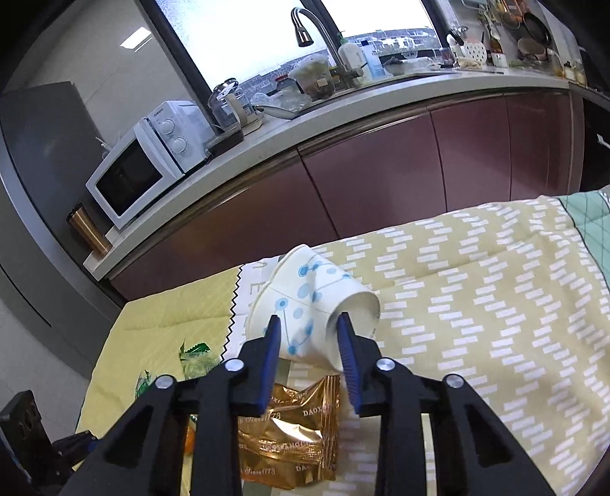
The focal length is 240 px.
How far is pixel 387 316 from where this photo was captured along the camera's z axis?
0.506 ft

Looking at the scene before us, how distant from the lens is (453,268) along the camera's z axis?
0.149 metres

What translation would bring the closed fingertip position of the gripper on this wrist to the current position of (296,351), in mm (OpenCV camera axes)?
(-7, 14, 1)

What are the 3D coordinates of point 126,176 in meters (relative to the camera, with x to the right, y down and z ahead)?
(-0.599, -0.294, 0.568)

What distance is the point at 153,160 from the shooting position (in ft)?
1.768

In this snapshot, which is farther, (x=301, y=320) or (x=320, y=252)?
(x=320, y=252)

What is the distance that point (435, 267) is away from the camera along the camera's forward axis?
0.510 ft

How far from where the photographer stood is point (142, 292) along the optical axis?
62.5 cm

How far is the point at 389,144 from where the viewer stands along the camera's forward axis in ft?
1.498

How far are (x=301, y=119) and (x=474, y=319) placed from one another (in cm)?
49.4

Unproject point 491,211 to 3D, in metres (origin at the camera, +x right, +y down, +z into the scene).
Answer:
(0.156, -0.045, 0.149)

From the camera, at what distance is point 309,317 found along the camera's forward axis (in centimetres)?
13.3

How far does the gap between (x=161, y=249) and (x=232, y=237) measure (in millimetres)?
209

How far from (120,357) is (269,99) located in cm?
92.6

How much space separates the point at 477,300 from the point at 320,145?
43.4 centimetres

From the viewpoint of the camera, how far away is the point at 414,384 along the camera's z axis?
65 mm

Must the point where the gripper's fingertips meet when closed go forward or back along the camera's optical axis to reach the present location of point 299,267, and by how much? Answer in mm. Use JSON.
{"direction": "forward", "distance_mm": 39}

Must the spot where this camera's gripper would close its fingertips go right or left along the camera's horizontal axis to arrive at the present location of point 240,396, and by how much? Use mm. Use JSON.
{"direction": "left", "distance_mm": 23}

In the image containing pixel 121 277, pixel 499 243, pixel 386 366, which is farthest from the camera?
pixel 121 277

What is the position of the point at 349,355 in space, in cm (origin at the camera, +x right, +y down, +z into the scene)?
(1.7, 3.7, 8.8)

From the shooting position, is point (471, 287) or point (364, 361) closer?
point (364, 361)

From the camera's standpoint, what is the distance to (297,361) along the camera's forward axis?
13.6 centimetres

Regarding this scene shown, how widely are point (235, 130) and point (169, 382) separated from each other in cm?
72.9

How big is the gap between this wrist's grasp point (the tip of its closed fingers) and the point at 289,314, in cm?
2.1

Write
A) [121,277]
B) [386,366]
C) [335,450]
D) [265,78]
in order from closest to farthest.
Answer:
1. [386,366]
2. [335,450]
3. [121,277]
4. [265,78]

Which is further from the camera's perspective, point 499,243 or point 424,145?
point 424,145

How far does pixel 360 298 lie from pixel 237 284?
0.500ft
